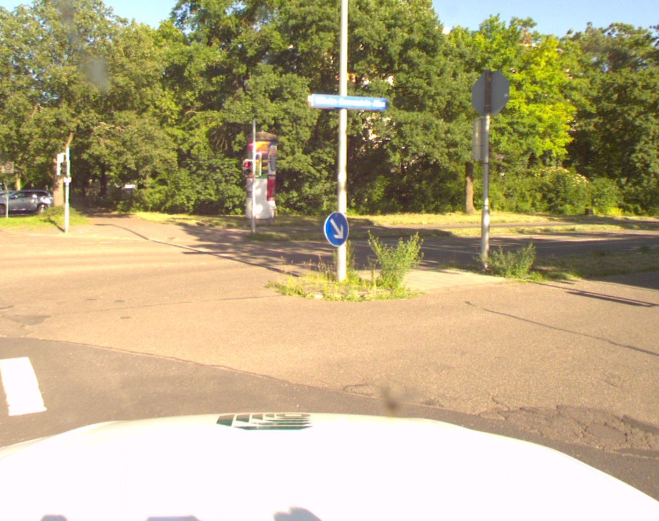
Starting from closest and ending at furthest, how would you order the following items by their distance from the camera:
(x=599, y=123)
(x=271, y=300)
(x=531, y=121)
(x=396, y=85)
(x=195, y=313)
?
1. (x=195, y=313)
2. (x=271, y=300)
3. (x=531, y=121)
4. (x=396, y=85)
5. (x=599, y=123)

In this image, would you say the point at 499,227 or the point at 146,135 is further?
the point at 499,227

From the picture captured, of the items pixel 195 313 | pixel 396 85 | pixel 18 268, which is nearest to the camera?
pixel 195 313

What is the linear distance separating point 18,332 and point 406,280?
6.64m

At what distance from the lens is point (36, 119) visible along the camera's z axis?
23374 millimetres

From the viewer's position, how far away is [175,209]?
113 ft

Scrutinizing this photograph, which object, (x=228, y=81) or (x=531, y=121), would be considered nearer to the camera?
(x=531, y=121)

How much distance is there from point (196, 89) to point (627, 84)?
35597mm

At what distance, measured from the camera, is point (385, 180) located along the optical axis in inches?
1613

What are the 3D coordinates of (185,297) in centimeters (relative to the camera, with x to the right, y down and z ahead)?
(-215, 53, 829)

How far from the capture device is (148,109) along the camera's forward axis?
3234 centimetres

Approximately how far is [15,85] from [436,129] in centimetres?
2089

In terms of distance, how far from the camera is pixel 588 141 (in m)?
52.5

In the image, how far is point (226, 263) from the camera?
12.8m

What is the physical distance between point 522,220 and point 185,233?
22.9m

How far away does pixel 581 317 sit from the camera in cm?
827

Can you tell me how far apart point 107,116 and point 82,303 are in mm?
22267

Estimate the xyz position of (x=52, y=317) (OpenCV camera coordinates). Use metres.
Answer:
(-3.39, 0.70, 6.70)

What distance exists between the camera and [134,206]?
35285 millimetres

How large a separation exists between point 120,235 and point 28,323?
584 inches

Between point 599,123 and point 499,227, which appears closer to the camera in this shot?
point 499,227

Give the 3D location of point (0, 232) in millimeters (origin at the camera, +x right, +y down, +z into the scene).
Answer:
(-12655, -993, 20532)

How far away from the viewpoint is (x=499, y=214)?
40905mm
